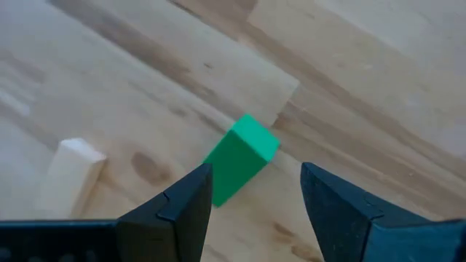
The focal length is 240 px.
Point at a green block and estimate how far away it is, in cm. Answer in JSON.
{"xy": [243, 152], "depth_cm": 14.0}
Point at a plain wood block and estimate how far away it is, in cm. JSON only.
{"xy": [76, 164], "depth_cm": 16.9}
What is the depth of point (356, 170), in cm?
15.1
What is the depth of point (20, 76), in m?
0.184
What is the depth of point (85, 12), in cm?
16.9
